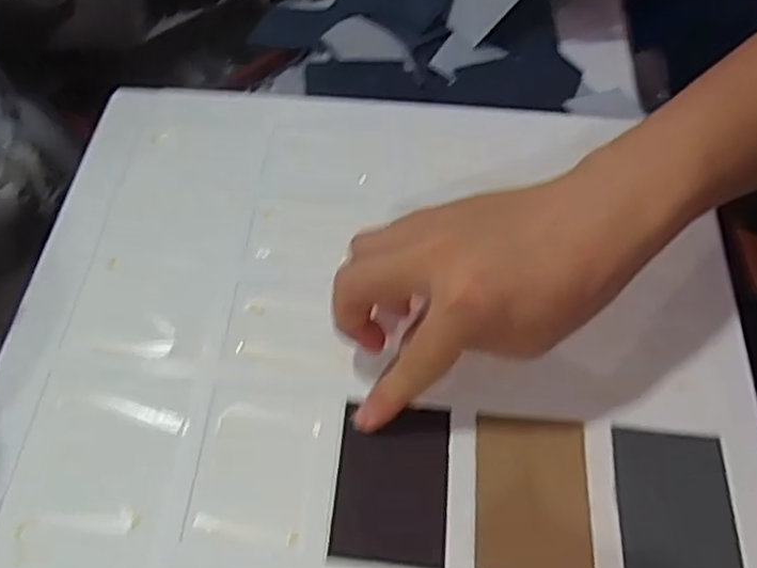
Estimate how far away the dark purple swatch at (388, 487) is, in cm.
30.1
